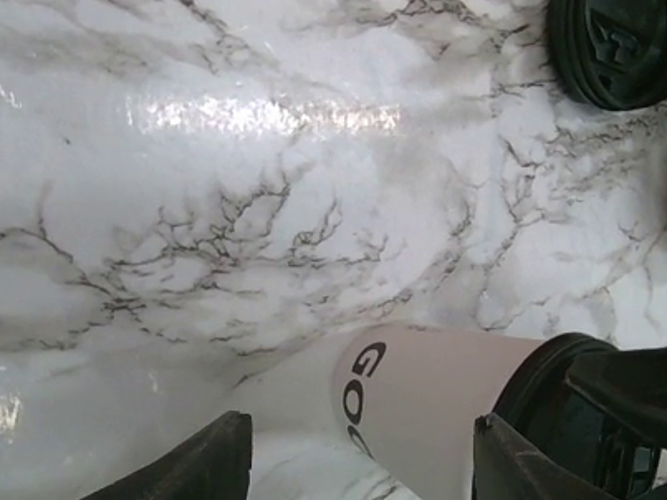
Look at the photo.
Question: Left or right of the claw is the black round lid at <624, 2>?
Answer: Right

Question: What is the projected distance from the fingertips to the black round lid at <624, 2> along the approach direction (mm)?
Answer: 274 mm

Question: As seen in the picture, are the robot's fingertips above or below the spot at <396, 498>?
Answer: Above

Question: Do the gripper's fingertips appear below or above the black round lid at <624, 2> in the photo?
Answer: Below

